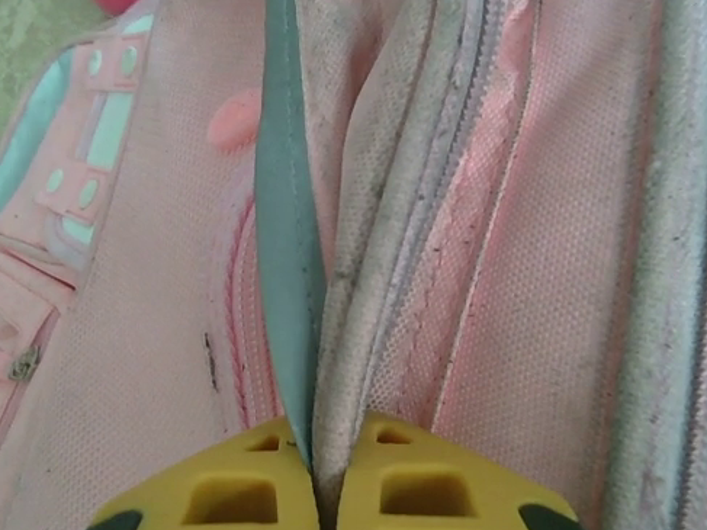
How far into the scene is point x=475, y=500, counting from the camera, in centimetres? 6.6 centimetres
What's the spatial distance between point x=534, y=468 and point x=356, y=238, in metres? 0.049 metres
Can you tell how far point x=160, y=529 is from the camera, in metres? 0.061 metres
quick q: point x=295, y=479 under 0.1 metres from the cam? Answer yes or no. Yes
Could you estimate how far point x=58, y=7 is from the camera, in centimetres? 42.7 centimetres
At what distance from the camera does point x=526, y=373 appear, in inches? 3.9 inches
